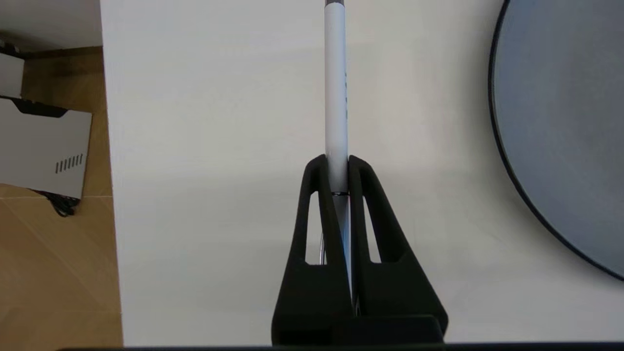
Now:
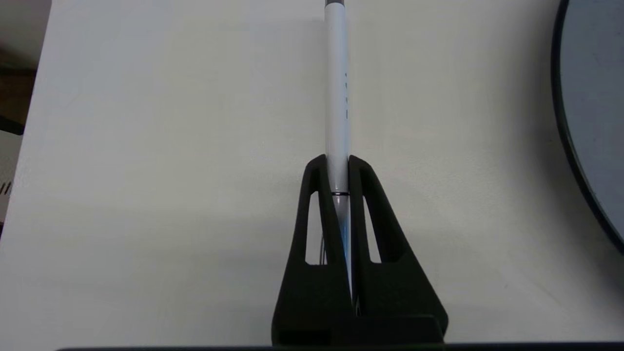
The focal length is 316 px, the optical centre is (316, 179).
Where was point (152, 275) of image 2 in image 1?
[221, 244]
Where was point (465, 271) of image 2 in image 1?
[434, 224]
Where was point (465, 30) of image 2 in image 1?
[432, 36]
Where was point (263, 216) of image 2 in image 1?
[290, 198]
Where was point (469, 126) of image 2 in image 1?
[435, 117]
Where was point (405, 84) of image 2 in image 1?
[385, 88]
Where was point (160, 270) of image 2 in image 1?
[225, 240]
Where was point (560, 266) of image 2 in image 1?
[502, 216]
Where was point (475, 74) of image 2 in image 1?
[440, 74]
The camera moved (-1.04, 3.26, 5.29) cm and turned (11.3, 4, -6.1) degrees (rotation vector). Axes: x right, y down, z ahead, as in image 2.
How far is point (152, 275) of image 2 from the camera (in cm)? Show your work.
Same point in image 1: (221, 244)
Lens distortion: small
Without the rotation = (221, 244) rotated by (-11.3, -4, 6.1) degrees = (179, 302)
Shift in x = 179 - 152 = 27 px
Pixels from centre = 179 - 316 = -137 px
Depth = (focal length * move right - pixels from centre * move ahead) / shift = (316 * (-1.04) - (-137) * 5.29) / 27 = (-328.64 - (-724.73)) / 27 = 396.09 / 27 = 14.7 cm
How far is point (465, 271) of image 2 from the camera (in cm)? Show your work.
Same point in image 1: (434, 224)
Lens distortion: small
Without the rotation = (434, 224) rotated by (-11.3, -4, 6.1) degrees = (406, 300)
Shift in x = 406 - 465 = -59 px
Pixels from centre = 406 - 316 = 90 px
Depth = (focal length * move right - pixels from centre * move ahead) / shift = (316 * (-1.04) - 90 * 5.29) / (-59) = (-328.64 - 476.1) / (-59) = -804.74 / (-59) = 13.6 cm
